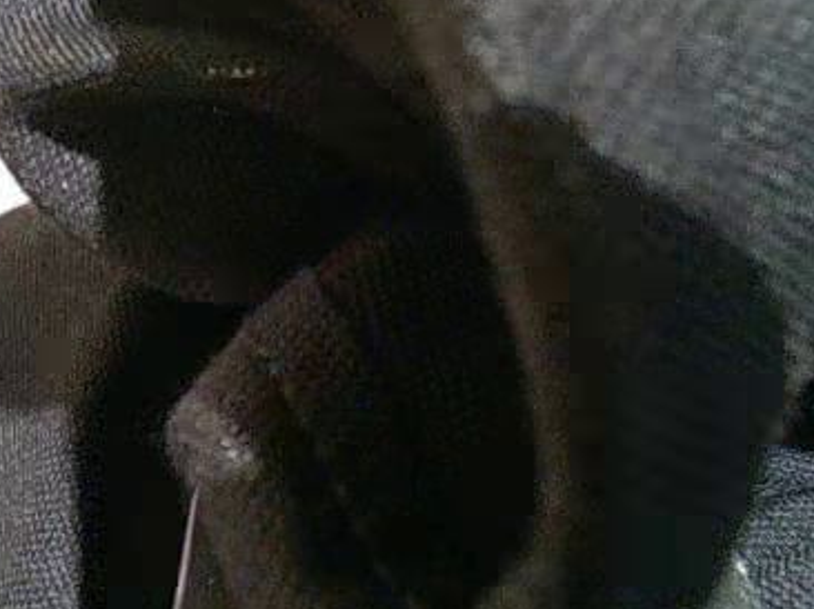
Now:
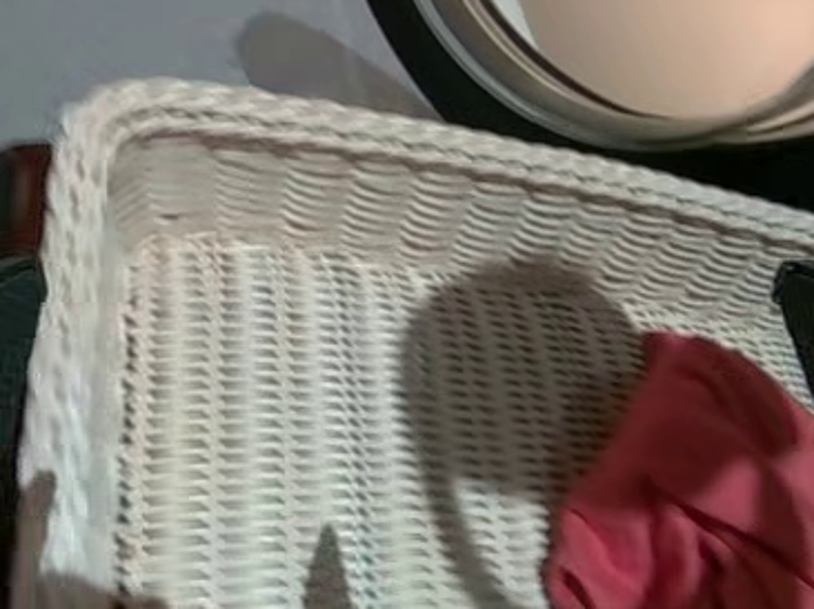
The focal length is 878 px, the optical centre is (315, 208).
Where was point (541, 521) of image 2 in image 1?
out of view
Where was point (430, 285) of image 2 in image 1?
out of view
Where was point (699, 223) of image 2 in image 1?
out of view
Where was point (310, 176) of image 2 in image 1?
out of view
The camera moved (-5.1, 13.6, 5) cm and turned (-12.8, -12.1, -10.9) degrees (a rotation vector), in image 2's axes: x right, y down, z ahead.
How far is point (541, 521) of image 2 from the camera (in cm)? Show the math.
Same point in image 1: out of view, so can't triangulate
Estimated depth ≈ 28.1 cm
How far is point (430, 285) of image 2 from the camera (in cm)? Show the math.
Same point in image 1: out of view, so can't triangulate
Estimated depth ≈ 29.9 cm
